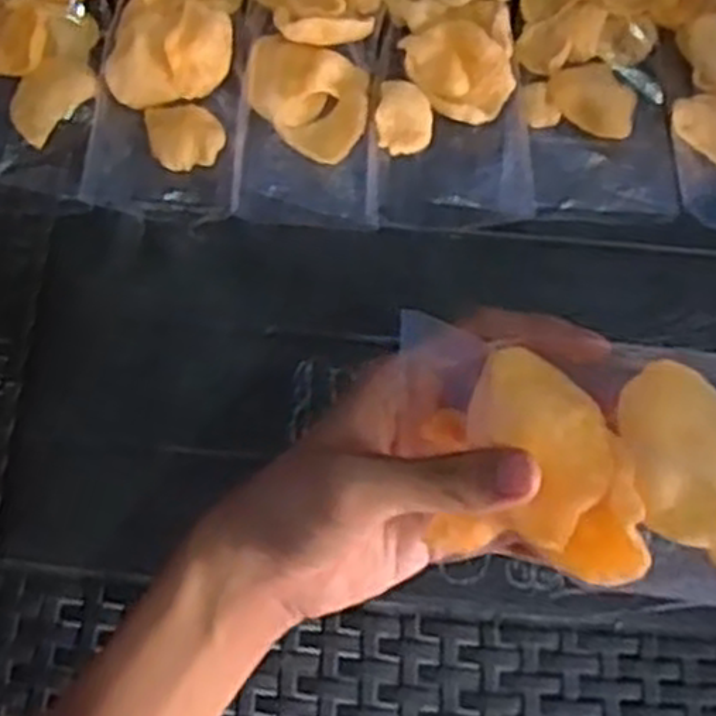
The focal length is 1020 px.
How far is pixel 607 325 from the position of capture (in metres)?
0.56

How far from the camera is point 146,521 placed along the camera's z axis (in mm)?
502

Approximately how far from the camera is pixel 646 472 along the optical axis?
13.78 inches

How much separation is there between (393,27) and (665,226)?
0.19 metres

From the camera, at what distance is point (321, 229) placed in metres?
0.54

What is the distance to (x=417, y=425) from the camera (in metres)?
0.40

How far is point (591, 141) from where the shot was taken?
0.58 metres

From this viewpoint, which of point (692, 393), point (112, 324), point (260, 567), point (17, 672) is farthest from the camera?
point (112, 324)

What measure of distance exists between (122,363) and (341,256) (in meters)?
0.13

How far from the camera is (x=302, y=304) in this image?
0.54 m

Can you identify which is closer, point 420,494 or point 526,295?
point 420,494

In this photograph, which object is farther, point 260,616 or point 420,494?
point 260,616

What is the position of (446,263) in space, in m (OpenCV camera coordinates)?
(0.048, -0.052, 0.557)

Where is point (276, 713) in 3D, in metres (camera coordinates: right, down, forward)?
(-0.037, 0.151, 0.473)

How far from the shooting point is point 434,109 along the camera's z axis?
22.16 inches

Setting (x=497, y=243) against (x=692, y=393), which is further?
(x=497, y=243)

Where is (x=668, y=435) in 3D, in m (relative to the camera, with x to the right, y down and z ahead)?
(0.099, 0.023, 0.345)

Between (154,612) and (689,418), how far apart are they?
0.657 ft

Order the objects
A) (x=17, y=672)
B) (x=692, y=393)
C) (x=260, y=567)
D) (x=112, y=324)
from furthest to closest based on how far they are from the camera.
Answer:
(x=112, y=324) > (x=17, y=672) > (x=260, y=567) > (x=692, y=393)

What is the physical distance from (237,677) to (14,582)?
0.434ft

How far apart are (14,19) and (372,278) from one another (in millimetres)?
247

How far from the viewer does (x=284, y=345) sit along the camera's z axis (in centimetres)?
53.0

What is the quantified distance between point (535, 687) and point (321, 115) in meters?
0.30
